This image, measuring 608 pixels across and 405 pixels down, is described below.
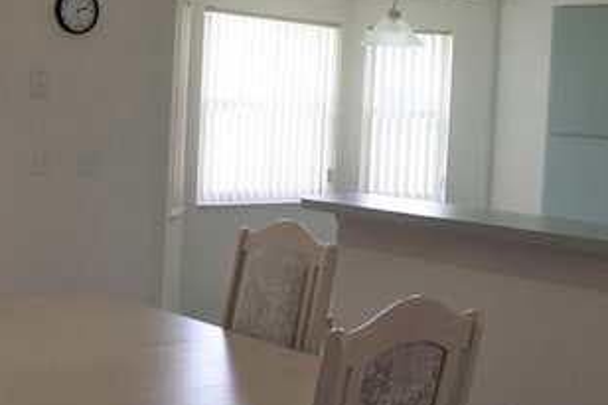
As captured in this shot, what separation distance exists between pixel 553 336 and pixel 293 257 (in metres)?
0.83

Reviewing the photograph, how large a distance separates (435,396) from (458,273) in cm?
146

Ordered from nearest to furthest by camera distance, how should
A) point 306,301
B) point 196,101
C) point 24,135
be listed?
point 306,301, point 24,135, point 196,101

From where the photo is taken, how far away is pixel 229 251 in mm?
6366

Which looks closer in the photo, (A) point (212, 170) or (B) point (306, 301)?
(B) point (306, 301)

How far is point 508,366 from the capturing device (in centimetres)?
330

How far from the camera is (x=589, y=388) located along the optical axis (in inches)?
123

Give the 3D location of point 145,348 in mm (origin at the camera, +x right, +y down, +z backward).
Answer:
(-397, 364, -2657)

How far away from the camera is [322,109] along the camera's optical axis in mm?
6904

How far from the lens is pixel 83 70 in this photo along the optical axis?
4643 millimetres

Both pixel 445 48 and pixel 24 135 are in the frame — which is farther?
pixel 445 48

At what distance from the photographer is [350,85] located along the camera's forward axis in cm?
705

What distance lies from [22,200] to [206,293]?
1990 millimetres

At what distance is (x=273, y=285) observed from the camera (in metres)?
3.03

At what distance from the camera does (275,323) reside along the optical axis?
3.01 m

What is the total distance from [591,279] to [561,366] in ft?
0.94

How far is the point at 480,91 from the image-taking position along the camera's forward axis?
22.6ft

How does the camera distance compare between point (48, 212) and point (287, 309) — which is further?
point (48, 212)

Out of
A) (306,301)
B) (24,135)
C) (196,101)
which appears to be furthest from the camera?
(196,101)

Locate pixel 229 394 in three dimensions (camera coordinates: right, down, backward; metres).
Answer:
(-0.16, 0.41, -2.29)

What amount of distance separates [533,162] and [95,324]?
174 inches

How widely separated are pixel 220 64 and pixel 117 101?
1.50m

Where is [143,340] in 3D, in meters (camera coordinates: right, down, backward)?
(-0.42, 0.36, -2.74)
